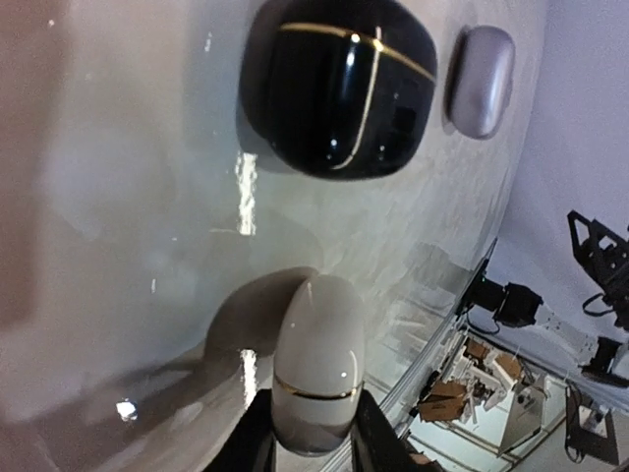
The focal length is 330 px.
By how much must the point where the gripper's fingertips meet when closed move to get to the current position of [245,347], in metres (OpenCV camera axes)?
(-0.021, -0.017, 0.004)

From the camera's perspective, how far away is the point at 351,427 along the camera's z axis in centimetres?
7.9

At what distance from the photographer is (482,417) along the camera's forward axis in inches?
162.05

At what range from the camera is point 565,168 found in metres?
0.631

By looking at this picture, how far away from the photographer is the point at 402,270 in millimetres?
188

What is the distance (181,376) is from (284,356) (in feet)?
0.102

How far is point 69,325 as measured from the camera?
50 mm

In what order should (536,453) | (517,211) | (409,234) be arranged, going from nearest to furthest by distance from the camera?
1. (409,234)
2. (517,211)
3. (536,453)

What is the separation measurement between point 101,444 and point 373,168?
100mm

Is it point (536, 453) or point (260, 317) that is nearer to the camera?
point (260, 317)

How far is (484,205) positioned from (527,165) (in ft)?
1.592

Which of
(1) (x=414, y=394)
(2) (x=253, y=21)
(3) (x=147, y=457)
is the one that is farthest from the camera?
(1) (x=414, y=394)

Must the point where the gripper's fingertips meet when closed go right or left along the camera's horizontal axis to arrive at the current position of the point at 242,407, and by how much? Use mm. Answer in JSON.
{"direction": "left", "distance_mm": 26}

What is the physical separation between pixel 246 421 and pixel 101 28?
3.40 inches

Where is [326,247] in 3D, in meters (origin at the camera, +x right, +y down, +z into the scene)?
(0.005, 0.005, 0.111)

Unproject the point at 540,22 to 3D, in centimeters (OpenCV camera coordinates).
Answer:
(35.1, -32.1, 36.2)

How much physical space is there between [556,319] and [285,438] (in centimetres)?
72.2

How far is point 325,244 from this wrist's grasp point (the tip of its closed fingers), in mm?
51

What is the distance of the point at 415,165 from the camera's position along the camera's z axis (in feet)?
0.471

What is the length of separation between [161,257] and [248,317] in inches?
1.47

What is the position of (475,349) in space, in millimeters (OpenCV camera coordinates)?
(791, 573, 1422)

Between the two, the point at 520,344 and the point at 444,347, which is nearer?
the point at 444,347

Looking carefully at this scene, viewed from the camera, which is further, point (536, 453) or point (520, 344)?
point (536, 453)

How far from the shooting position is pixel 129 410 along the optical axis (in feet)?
0.223

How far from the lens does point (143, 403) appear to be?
72 millimetres

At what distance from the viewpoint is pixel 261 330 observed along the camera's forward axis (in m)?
0.100

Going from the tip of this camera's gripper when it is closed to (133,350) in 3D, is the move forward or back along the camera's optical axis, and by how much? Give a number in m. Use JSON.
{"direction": "back", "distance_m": 0.028}
